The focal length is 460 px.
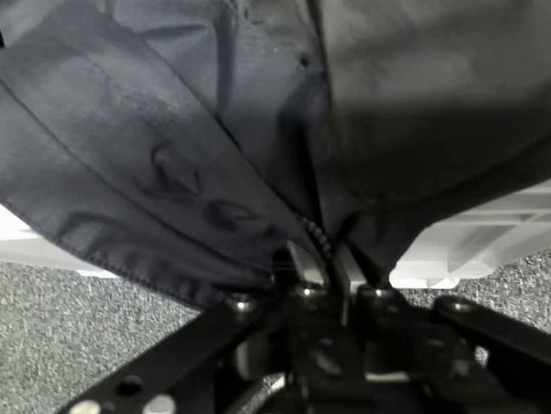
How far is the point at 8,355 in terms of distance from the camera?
3.498 feet

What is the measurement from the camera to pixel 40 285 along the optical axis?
108.6cm

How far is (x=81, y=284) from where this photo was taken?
3.479 ft

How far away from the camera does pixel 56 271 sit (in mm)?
1083

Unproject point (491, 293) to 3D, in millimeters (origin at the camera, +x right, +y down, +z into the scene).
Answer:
(384, 155, 872)

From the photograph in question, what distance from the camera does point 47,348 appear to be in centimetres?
104.7

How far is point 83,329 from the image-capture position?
1036 mm

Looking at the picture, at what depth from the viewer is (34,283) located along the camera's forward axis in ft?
3.583

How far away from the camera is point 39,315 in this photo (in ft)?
3.513

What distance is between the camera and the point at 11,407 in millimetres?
1037
